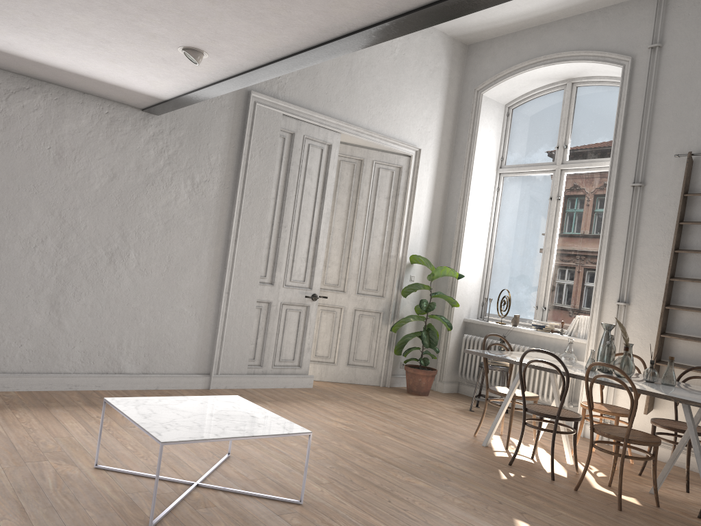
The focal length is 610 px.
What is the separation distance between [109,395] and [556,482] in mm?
3603

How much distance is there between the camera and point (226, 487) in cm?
334

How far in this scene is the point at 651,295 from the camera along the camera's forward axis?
568 centimetres

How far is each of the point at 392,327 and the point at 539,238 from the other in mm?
2060

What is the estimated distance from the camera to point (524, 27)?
7.12 metres

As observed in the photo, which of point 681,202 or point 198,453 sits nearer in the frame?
point 198,453

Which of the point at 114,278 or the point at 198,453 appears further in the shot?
the point at 114,278

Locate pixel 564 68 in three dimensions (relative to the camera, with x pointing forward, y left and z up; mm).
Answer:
(6859, -2417, 2252)

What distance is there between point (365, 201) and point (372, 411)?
2.56 metres

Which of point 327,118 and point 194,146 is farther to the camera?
point 327,118

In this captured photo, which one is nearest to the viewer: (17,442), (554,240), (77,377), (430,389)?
(17,442)

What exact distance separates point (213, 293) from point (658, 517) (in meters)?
4.07

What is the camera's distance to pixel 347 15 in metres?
2.84

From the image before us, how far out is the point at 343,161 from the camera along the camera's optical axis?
23.5 feet

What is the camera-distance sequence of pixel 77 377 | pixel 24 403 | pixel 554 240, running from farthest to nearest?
pixel 554 240
pixel 77 377
pixel 24 403

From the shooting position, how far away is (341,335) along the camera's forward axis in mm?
7185

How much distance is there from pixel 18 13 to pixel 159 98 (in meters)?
1.51

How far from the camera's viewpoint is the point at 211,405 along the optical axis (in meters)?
3.59

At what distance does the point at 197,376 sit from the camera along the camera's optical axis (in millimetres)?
5790

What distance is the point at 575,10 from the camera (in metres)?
6.56

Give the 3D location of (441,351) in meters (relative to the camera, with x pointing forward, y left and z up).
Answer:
(7.55, -1.14, -1.03)

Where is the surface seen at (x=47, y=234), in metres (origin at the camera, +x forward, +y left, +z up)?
(4.91, 2.45, 0.27)

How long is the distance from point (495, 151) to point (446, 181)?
74cm
